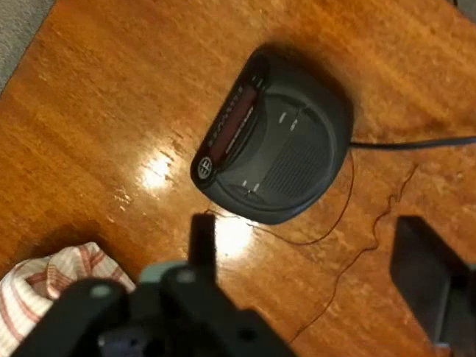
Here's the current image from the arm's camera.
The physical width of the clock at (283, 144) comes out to 11.1 centimeters.
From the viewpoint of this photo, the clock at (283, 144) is 42.3 centimeters away.
